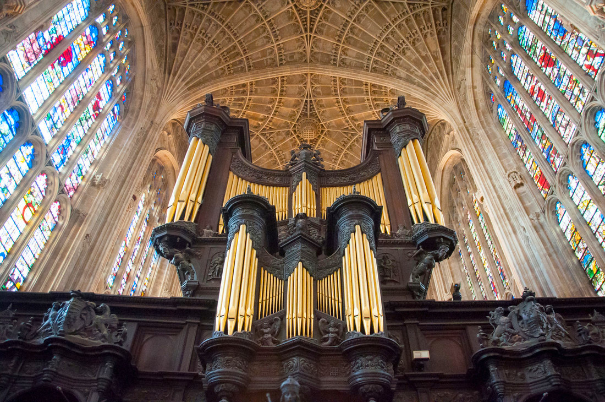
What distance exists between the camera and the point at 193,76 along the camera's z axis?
23.6 metres

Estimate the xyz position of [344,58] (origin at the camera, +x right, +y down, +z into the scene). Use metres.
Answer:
(2.28, -7.71, 25.28)

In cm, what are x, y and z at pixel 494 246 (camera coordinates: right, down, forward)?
(794, 190, 1927)

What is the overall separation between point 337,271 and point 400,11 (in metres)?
19.2

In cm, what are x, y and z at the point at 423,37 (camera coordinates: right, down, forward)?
(598, -811, 2309)

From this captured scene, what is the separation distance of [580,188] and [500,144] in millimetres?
4891

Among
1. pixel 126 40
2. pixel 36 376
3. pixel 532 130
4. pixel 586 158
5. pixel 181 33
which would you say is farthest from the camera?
pixel 181 33

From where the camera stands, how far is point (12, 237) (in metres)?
12.5

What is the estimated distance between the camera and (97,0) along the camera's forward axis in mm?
17297

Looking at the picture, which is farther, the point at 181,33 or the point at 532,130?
the point at 181,33

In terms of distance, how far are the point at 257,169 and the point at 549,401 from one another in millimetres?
7828

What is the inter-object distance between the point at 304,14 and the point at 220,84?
18.9ft

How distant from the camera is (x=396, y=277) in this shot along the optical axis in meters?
8.84

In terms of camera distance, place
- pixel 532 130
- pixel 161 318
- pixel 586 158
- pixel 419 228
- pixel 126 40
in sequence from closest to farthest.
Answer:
pixel 161 318
pixel 419 228
pixel 586 158
pixel 532 130
pixel 126 40

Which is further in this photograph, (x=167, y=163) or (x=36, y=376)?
(x=167, y=163)

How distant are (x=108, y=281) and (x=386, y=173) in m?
11.8

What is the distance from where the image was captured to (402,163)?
37.4 feet

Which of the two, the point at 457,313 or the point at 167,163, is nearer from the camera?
the point at 457,313

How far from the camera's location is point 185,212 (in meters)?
9.93

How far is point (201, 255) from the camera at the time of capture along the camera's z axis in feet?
30.0

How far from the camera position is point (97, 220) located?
16297 mm

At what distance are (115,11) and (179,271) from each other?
14.3 metres

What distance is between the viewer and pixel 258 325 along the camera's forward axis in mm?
6809
